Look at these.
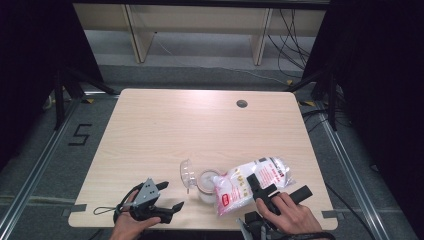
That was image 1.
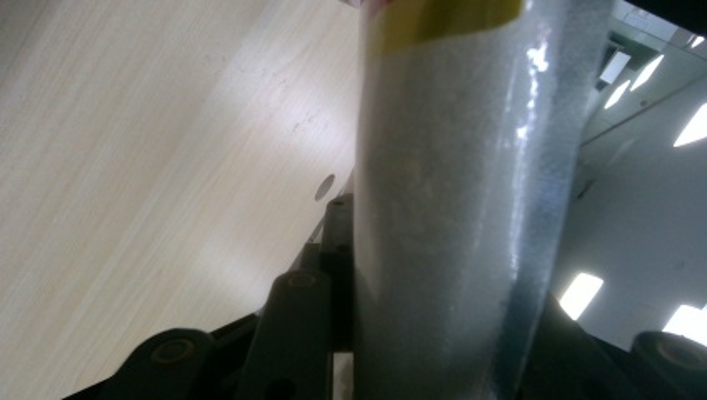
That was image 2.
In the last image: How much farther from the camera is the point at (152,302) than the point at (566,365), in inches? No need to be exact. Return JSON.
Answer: {"result_in": 11}
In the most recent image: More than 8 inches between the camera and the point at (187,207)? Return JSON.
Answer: {"result": true}
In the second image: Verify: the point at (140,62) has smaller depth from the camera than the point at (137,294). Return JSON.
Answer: {"result": true}
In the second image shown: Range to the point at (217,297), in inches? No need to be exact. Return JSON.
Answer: {"result_in": 17}
